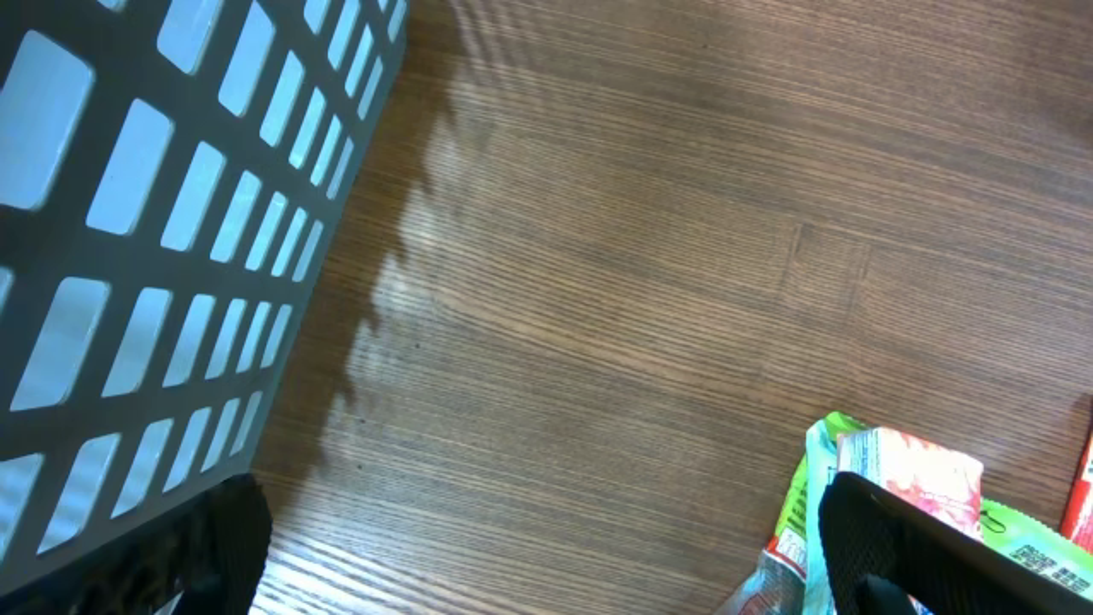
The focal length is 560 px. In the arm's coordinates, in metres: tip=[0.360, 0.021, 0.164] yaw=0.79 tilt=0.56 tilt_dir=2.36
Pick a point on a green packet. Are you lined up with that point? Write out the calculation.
Green packet: at (1018, 537)
Where the gripper would land: (545, 415)
Offset right in the image: about 0.218 m
Offset up in the image: about -0.052 m
Image right, in the arm's axes = (cos(yaw), sin(yaw)) = (cos(0.79), sin(0.79)) = (0.704, 0.710)
Image up, in the arm's axes = (-sin(yaw), cos(yaw)) = (-0.710, 0.704)
Move = offset right * image right + offset up * image up = 0.218 * (0.704, 0.710) + (-0.052) * (-0.710, 0.704) = (0.190, 0.118) m
New position = tip + move = (0.360, 0.021) + (0.190, 0.118) = (0.550, 0.139) m
Length of the move = sqrt(0.190^2 + 0.118^2) = 0.224 m
Lined up (within 0.02 m)? 0.224 >= 0.02, so no
